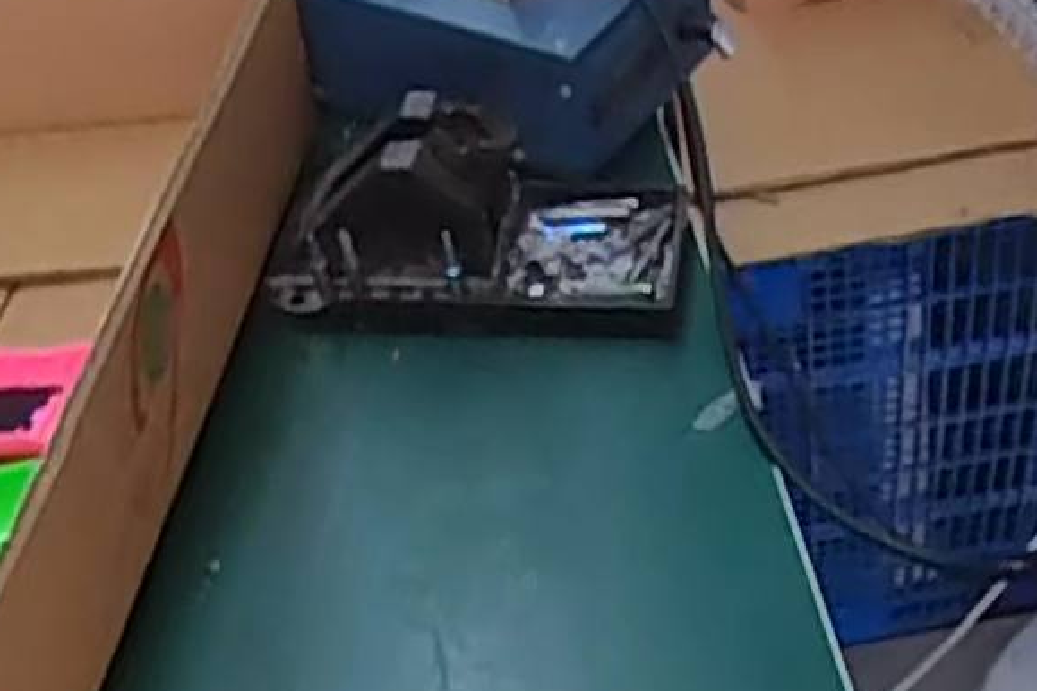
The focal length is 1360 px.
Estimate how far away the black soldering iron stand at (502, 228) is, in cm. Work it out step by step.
Edges: (296, 209), (689, 223)
Physical size: about 14.9 cm
Size in pixels = sqrt((689 - 296)^2 + (223 - 209)^2) = 393 px
Depth = focal length * physical size / size in pixels = 1360 * 14.9 / 393 = 51.6 cm
